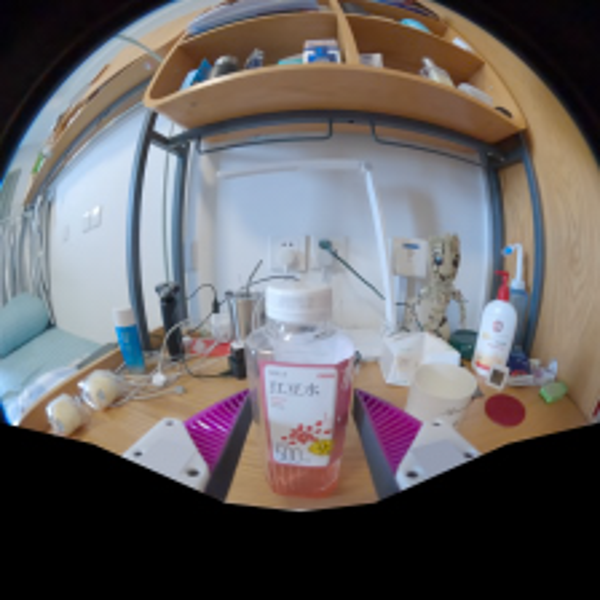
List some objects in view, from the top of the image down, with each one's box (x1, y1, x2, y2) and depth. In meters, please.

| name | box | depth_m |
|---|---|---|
| beige robot figurine | [402, 233, 466, 340] | 0.417 |
| black electric shaver | [155, 281, 185, 359] | 0.387 |
| metal cup | [225, 292, 260, 343] | 0.432 |
| blue bottle | [112, 308, 145, 372] | 0.322 |
| white tissue box | [380, 332, 461, 386] | 0.326 |
| white paper cup | [404, 364, 477, 426] | 0.213 |

